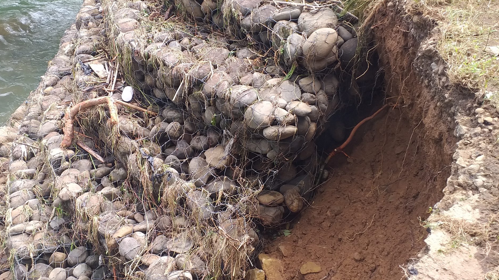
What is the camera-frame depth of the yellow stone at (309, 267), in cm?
306.8
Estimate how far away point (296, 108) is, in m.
3.184
